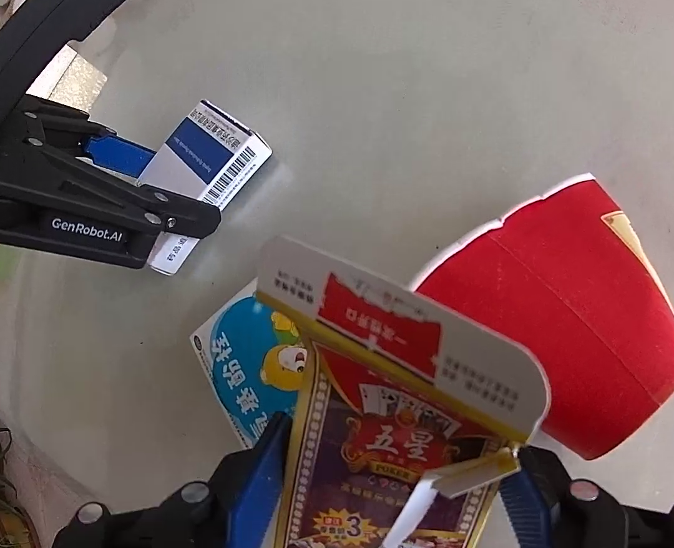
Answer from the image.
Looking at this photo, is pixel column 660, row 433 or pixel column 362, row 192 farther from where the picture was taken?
Pixel column 362, row 192.

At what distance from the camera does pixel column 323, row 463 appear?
9.5cm.

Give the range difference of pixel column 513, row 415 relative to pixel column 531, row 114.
-8.3cm.

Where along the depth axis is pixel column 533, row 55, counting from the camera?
15.8cm.

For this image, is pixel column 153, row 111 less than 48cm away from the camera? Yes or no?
Yes.

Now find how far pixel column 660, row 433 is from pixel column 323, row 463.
12.7cm.

